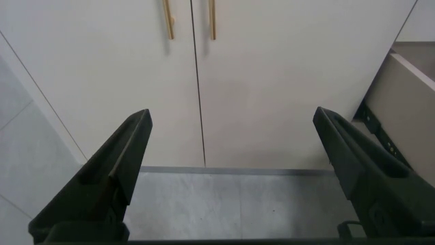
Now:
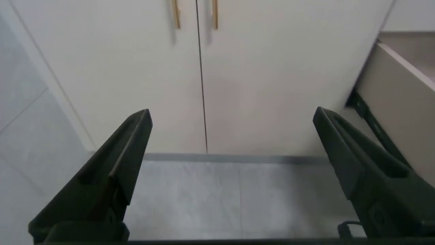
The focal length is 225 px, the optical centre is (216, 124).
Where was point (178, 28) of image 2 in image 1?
[172, 38]
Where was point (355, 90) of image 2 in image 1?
[365, 103]
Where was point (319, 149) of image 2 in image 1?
[323, 161]
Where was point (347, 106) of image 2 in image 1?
[355, 119]
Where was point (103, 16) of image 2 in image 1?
[88, 24]
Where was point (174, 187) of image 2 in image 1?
[170, 201]
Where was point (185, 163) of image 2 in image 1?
[182, 175]
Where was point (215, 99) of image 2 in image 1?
[214, 112]
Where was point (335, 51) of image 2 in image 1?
[344, 62]
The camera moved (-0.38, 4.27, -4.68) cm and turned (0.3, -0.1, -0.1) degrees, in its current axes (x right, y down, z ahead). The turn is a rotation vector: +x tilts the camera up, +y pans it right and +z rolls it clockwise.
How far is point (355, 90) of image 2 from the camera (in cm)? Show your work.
Match in image 1: (365, 103)
Lens distortion: small
Corrected for the turn = (365, 103) rotated by (-0.3, 0.1, 0.1) degrees = (366, 104)
Disparity in y = 104 - 90 = 14 px
Pixels from centre = 104 - 124 = -20 px
Depth = (focal length × move down - pixels from centre × move ahead) / disparity = (225 × 4.27 - (-20) × (-4.68)) / 14 = (960.75 - 93.6) / 14 = 867.15 / 14 = 61.9 cm
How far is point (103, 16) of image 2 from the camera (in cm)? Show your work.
Match in image 1: (88, 24)
Lens distortion: small
Corrected for the turn = (88, 24) rotated by (-0.3, 0.1, 0.1) degrees = (89, 25)
Disparity in x = 89 - 103 = -14 px
Pixels from centre = 89 - 216 = -127 px
Depth = (focal length × move right - pixels from centre × move ahead) / disparity = (225 × (-0.38) - (-127) × (-4.68)) / (-14) = (-85.5 - 594.36) / (-14) = -679.86 / (-14) = 48.6 cm
